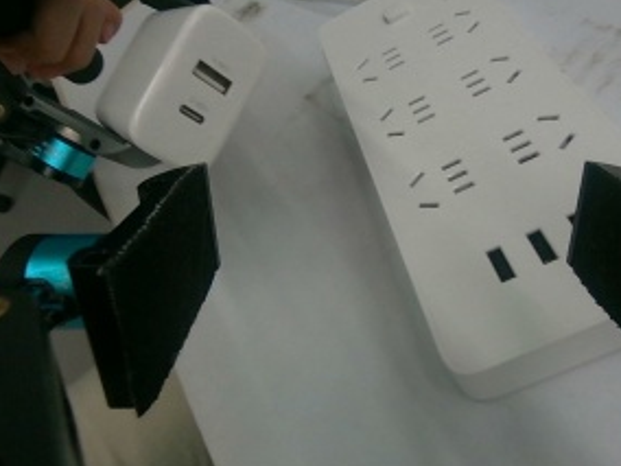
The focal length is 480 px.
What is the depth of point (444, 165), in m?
0.184
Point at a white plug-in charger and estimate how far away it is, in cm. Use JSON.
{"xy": [191, 66], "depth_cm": 13.7}
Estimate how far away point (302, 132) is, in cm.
27.4
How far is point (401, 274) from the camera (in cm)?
19.8
